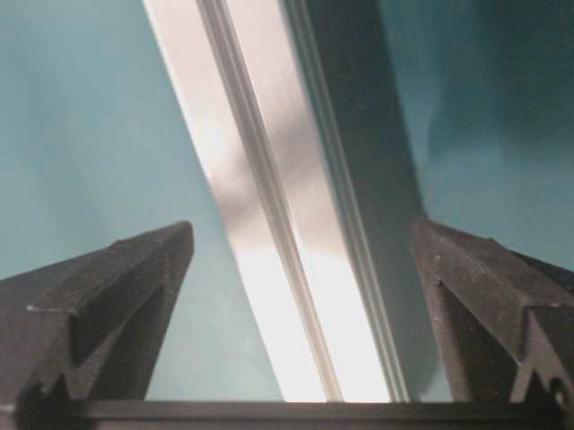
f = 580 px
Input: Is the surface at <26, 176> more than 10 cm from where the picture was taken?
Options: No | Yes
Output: Yes
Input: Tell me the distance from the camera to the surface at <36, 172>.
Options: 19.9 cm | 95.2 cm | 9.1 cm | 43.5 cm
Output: 19.9 cm
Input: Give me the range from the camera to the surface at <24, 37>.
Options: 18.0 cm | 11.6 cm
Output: 18.0 cm
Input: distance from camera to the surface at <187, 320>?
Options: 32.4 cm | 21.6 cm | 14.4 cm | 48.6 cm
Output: 21.6 cm
